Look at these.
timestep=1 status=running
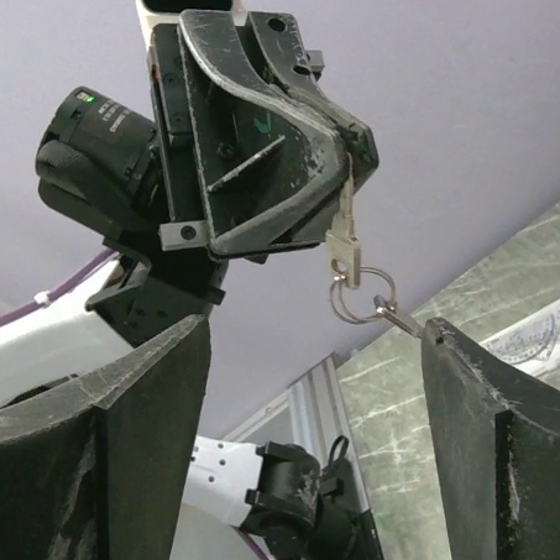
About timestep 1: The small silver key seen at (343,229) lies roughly 32 millimetres from the fingertips.
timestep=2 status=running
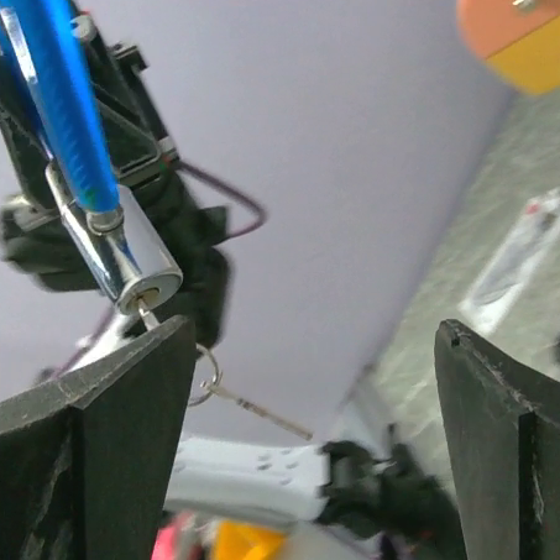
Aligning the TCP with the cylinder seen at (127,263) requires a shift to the left.
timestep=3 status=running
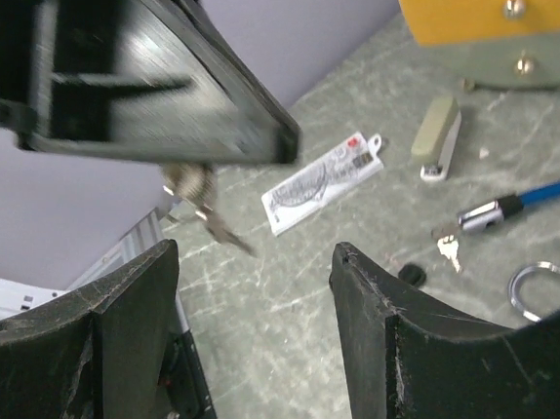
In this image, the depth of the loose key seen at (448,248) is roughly 449 millimetres.
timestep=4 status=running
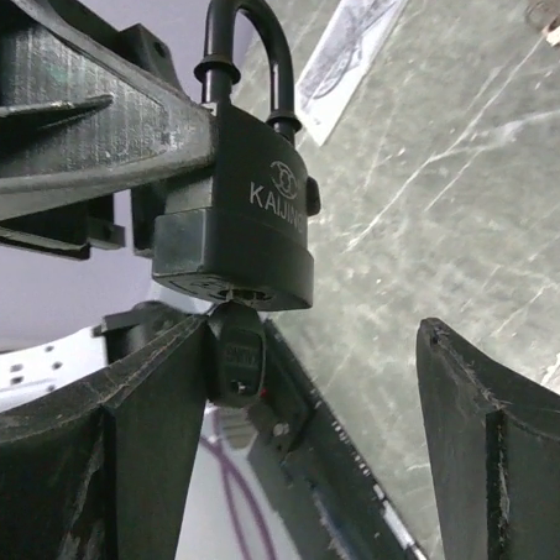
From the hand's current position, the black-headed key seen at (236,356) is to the left.
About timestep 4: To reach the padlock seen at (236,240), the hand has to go left.
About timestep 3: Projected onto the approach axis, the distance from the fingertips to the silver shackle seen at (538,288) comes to 104 millimetres.
